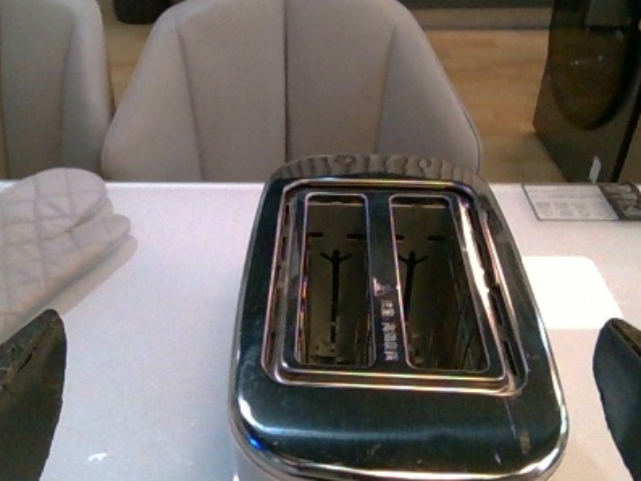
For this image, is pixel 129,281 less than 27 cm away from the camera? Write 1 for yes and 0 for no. 0
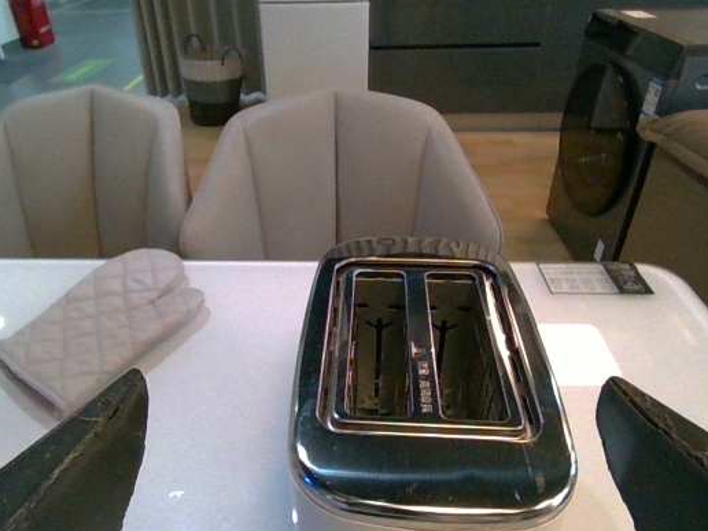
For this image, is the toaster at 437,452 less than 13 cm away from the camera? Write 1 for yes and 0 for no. 0
